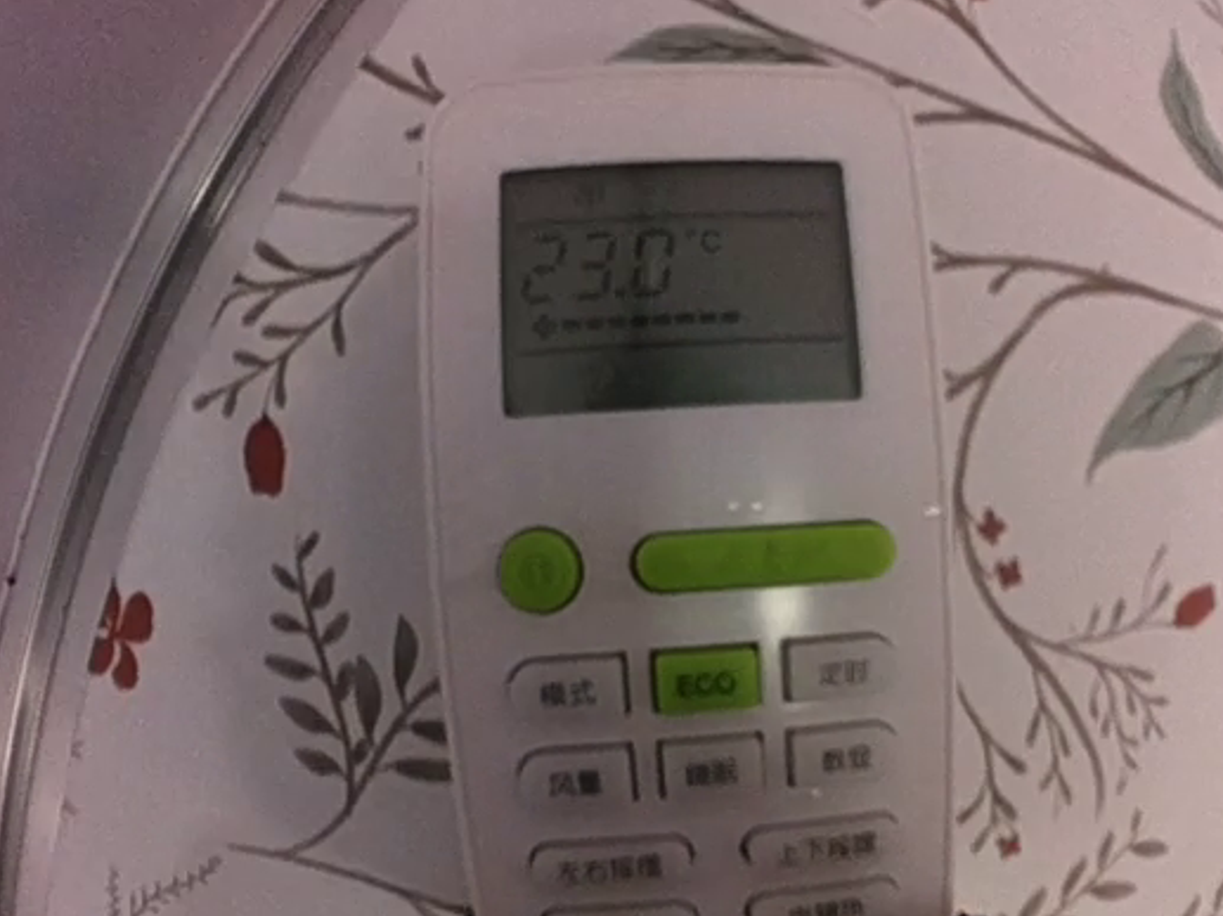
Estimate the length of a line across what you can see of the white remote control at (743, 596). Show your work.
True size ≈ 5.2 cm
Opposite edges: (439, 611), (944, 587)
Apparent size = √((944 - 439)² + (611 - 587)²) = 506 px
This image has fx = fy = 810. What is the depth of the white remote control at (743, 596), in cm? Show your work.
Distance = focal length · true size / apparent size = 810 · 5.2 / 506 = 8.3 cm
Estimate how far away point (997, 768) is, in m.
0.106
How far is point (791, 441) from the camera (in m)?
0.079
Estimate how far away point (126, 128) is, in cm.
8.5
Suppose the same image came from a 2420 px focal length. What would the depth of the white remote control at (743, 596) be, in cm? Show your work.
Distance = focal length · true size / apparent size = 2420 · 5.2 / 506 = 24.9 cm
